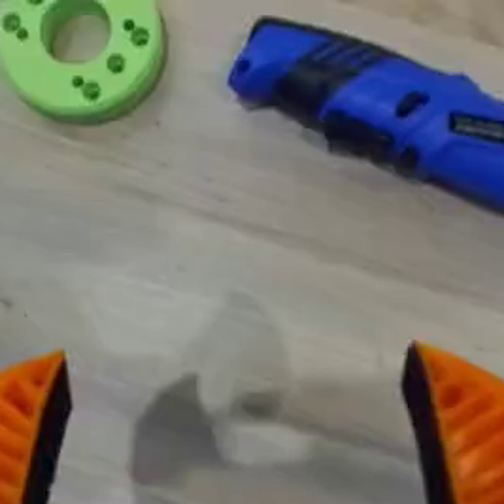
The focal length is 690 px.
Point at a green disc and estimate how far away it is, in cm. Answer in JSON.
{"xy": [84, 93], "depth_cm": 36.2}
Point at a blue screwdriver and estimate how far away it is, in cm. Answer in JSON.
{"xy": [406, 114], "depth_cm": 33.1}
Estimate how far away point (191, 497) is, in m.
0.362
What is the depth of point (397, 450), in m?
0.359
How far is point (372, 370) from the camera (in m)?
0.362
